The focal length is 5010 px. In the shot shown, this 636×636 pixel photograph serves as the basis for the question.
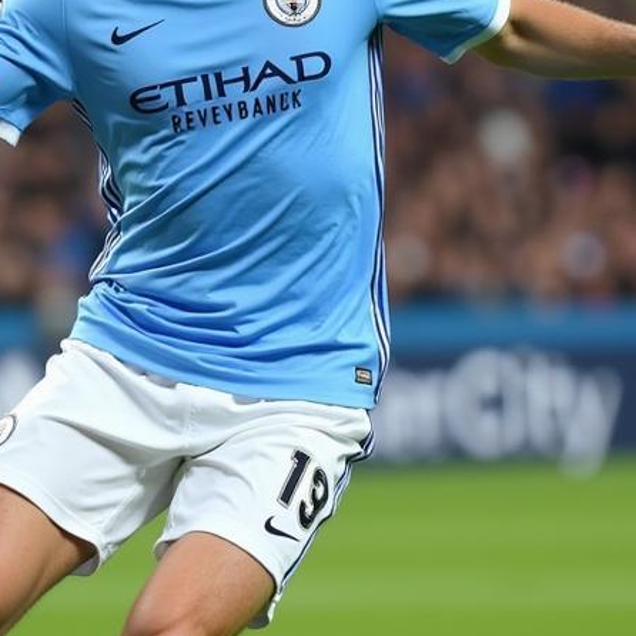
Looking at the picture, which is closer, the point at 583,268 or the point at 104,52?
the point at 104,52

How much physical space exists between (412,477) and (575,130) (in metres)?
12.4

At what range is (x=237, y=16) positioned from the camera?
10719 millimetres

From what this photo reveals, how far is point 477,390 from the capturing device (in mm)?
43435

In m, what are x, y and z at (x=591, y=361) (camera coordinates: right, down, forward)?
(2.40, 0.38, 44.03)

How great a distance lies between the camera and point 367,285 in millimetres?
10977

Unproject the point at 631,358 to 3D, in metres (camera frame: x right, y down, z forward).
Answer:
(2.78, 0.36, 44.51)

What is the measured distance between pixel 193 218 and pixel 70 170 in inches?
1335

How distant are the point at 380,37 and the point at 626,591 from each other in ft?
48.7

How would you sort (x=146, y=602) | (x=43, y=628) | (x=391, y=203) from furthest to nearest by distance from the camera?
(x=391, y=203) → (x=43, y=628) → (x=146, y=602)

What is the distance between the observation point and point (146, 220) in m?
10.9

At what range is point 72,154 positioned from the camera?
148 feet

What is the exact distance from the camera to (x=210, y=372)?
10.5m

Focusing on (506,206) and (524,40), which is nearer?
(524,40)

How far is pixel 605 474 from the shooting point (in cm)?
4178

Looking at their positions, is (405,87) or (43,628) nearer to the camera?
(43,628)

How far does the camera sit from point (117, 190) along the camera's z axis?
434 inches

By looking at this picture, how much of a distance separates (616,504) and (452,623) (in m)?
12.5

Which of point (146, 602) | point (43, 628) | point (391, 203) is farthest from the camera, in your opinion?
point (391, 203)

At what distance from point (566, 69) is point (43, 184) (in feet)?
109

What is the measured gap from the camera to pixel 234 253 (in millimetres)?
10726

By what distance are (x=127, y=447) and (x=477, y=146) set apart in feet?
131

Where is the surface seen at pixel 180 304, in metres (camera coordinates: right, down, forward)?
(-0.30, -0.03, 10.76)
